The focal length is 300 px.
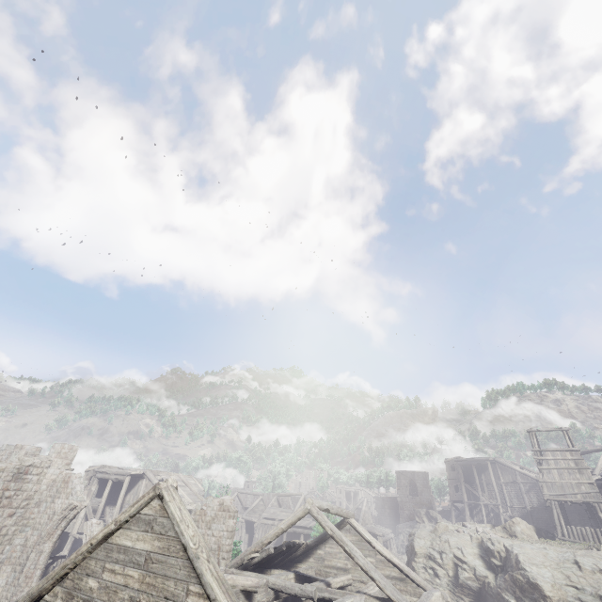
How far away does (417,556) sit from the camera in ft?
76.5

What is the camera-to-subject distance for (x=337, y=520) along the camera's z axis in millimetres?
28328

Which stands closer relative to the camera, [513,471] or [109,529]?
[109,529]

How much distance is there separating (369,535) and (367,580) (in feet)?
6.23

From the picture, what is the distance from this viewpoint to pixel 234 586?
39.3 feet

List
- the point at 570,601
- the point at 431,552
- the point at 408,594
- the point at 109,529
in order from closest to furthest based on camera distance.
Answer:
the point at 109,529 → the point at 408,594 → the point at 570,601 → the point at 431,552

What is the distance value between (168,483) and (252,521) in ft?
137

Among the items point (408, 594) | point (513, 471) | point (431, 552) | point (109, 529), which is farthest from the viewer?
point (513, 471)

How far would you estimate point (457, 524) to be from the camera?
89.7 feet

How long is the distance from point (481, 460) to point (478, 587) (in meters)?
28.9

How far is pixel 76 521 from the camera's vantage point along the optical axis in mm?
29719

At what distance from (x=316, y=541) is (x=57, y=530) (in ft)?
55.3

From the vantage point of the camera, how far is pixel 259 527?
4075 centimetres

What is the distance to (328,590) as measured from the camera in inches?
508

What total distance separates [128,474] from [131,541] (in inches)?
1117

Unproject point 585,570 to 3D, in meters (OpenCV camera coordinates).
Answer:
(16.87, 15.98, 17.84)

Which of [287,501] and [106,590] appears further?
[287,501]

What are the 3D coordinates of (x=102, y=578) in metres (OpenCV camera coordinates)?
(-5.06, 7.07, 7.66)

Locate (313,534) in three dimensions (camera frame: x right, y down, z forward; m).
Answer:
(1.19, 21.91, 28.22)

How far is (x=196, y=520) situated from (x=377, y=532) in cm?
2781

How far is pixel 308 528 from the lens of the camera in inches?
1517

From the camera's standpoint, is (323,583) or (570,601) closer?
(323,583)

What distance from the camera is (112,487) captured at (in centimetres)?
3303
